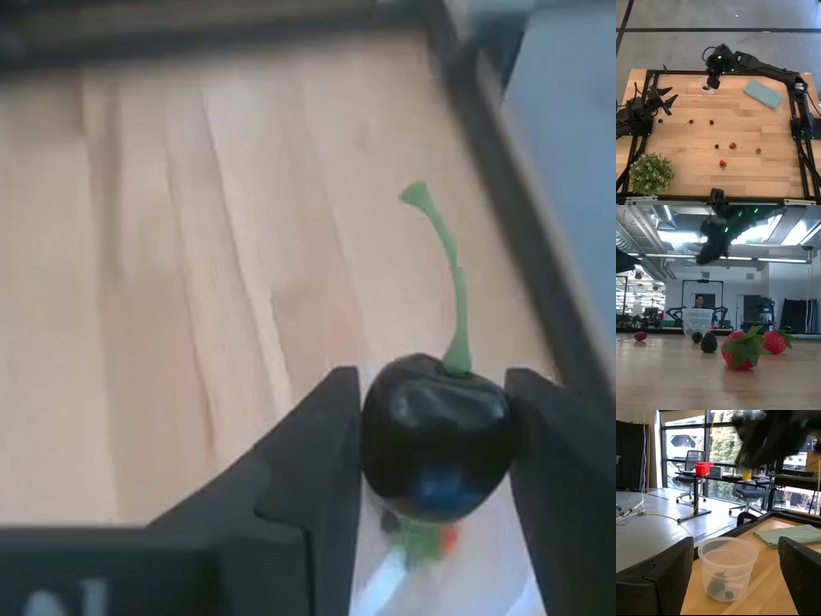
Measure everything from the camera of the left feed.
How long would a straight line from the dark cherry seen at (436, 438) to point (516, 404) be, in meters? 0.013 m.
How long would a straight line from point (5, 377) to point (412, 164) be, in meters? 0.263 m.
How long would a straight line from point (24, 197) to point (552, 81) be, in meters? 1.492 m.
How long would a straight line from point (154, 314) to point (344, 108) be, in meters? 0.184 m.
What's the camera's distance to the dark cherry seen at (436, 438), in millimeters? 96 mm.
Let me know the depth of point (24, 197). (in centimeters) 38.9 cm.
